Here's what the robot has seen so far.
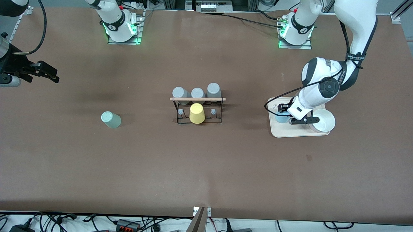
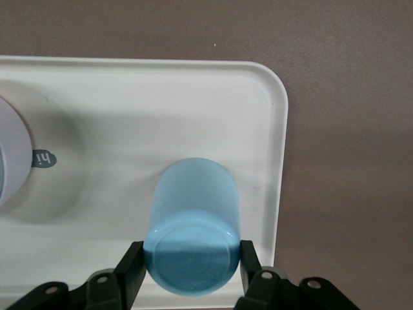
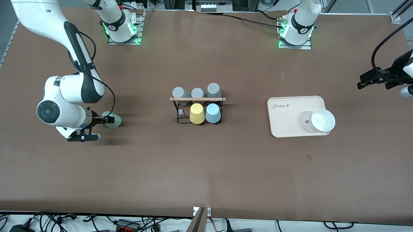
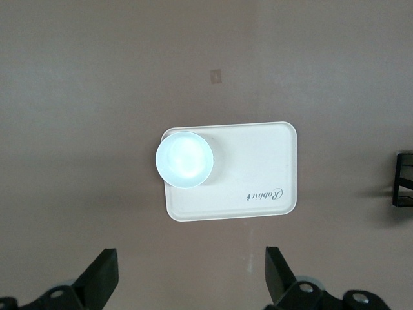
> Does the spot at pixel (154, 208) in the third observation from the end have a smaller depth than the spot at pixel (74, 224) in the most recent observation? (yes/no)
yes
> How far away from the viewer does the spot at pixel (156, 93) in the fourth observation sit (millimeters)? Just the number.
546
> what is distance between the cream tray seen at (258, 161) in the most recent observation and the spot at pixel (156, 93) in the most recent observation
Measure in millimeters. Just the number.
274
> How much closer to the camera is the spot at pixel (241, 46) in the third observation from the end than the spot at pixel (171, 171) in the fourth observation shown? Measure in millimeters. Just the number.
357
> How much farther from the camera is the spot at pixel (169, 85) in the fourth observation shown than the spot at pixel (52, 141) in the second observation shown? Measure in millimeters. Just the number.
345
